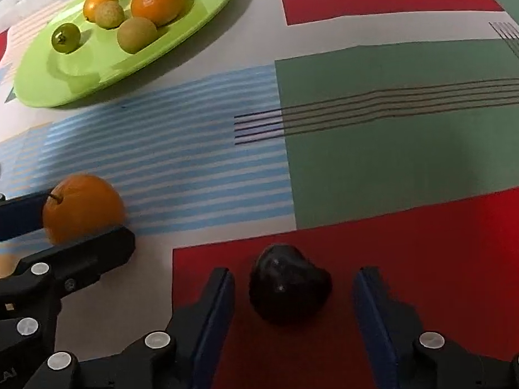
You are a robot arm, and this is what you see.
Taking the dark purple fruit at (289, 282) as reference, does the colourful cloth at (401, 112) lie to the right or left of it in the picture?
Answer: right
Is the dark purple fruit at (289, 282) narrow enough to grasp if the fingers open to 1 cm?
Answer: nope
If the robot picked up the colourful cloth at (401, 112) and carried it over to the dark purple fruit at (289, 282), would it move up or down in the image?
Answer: down
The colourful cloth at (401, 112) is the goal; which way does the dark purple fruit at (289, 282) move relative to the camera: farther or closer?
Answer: farther
